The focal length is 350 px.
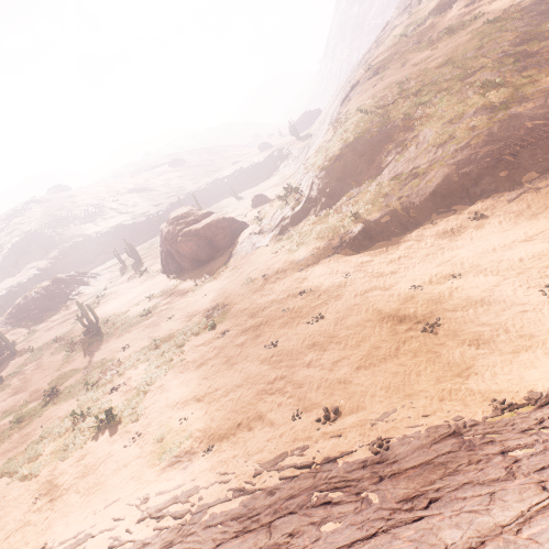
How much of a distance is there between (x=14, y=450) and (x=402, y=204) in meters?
22.5

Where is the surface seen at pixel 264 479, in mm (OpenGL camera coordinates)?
(-205, -4709, -8655)

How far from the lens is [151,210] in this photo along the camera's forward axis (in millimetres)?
76454

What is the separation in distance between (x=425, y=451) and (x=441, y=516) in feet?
8.81

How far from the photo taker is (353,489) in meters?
6.51

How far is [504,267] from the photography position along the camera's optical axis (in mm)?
12377

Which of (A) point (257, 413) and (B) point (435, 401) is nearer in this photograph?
(B) point (435, 401)

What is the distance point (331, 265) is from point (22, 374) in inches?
975

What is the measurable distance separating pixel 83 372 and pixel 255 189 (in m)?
48.2

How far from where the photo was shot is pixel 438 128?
64.6ft

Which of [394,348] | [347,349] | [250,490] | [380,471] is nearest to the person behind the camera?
[380,471]

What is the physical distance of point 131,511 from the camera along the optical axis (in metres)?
9.93

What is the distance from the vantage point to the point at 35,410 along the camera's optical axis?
20.7 m

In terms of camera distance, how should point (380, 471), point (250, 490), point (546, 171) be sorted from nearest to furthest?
point (380, 471) < point (250, 490) < point (546, 171)

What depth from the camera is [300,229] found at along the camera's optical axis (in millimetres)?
23145

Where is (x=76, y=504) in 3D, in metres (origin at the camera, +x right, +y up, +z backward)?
(-6.35, -7.34, -12.30)

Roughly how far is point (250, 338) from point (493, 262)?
412 inches

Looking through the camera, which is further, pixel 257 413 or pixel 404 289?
pixel 404 289

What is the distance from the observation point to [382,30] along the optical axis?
53.8 metres

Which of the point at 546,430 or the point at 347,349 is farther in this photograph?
the point at 347,349

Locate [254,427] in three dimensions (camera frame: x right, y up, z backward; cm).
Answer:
(-58, -467, -1137)

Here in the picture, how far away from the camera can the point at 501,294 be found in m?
11.3

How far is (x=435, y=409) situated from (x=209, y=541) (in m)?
5.44
